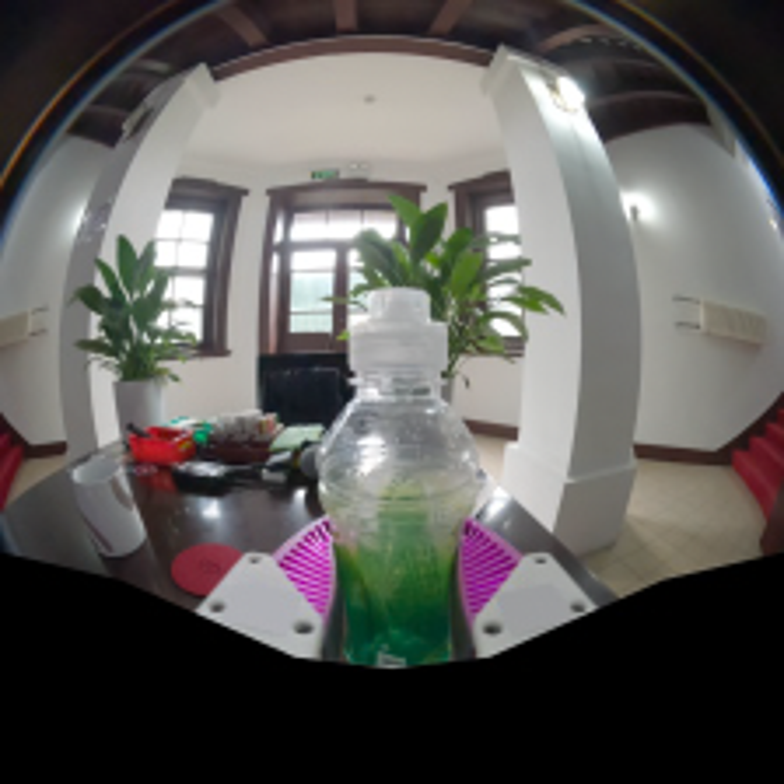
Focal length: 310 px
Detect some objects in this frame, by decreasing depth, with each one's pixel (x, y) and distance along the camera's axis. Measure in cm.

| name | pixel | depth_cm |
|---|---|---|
| black office chair | [316, 397] | 101.2 |
| white cup | [229, 421] | 56.2 |
| white cup | [218, 432] | 55.1 |
| brown basket | [239, 453] | 50.6 |
| red plastic tray | [166, 446] | 44.7 |
| red round coaster | [197, 568] | 21.7 |

